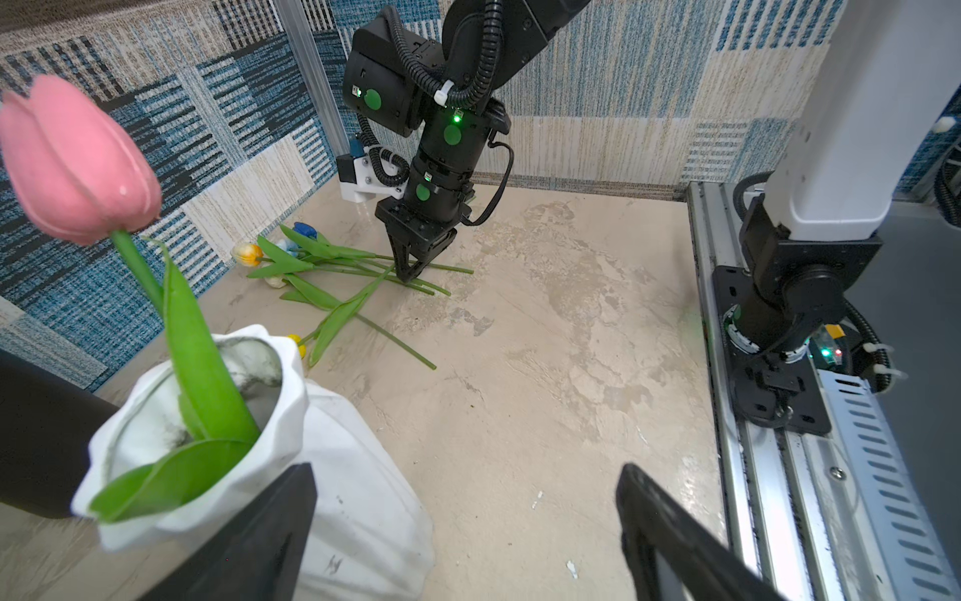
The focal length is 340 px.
Q1. If an object at the centre and the big green leaf near (158, 487) were listed from left to right, would the big green leaf near (158, 487) be listed before or after the centre object?
A1. before

Q2. Would the big green leaf near (158, 487) have to move leftward in the picture to reach its centre?
A2. no

Q3. Sweeping upward from the bottom border of the picture, would the pink tulip near (85, 182) be reached after the big green leaf near (158, 487)?
A3. yes

